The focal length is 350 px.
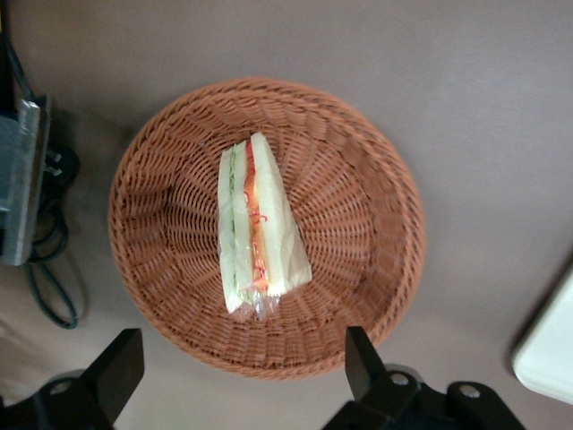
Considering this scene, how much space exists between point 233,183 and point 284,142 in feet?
0.23

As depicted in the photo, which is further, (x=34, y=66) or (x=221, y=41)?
(x=34, y=66)

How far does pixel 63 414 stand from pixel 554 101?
0.39 m

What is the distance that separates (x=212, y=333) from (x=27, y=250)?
196 mm

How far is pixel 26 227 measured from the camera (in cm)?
31.1

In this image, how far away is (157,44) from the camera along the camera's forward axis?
0.33 meters

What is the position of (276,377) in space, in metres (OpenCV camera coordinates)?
(-0.013, 0.164, 0.359)

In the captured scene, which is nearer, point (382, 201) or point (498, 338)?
point (382, 201)

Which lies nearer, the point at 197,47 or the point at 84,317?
the point at 197,47

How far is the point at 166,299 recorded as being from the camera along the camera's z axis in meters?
0.37

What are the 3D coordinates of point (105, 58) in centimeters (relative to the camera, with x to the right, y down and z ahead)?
(-18.0, -15.8, 33.8)

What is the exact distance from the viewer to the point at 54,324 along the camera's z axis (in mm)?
451

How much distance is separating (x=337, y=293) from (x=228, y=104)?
21.7cm

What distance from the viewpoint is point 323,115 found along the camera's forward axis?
0.27 m

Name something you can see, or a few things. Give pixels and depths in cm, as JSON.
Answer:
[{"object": "sandwich", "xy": [257, 225], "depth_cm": 26.5}]

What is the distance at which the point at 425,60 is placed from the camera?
30.4cm

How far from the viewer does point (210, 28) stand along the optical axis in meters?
0.32

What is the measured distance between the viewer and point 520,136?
1.030 ft
